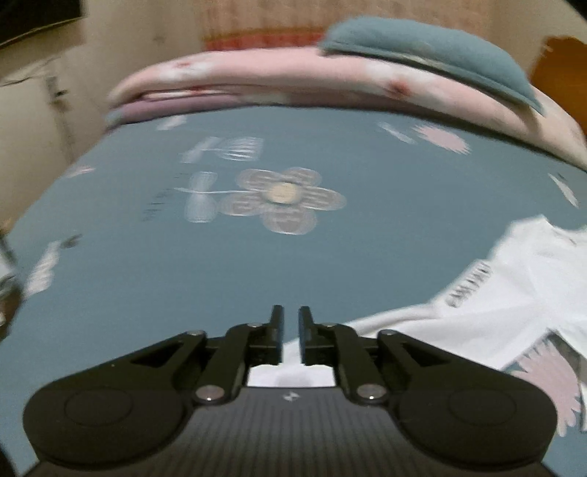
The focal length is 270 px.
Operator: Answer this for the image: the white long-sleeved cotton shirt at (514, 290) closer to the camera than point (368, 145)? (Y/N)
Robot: Y
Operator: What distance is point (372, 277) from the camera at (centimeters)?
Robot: I'd say 30.9 cm.
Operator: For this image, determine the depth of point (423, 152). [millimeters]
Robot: Point (423, 152) sits about 525 mm away.
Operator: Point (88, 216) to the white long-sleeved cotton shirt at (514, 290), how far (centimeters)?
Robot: Around 71.8 cm.
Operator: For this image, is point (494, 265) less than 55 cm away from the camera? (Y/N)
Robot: Y
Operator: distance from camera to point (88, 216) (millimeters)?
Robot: About 427 mm from the camera.
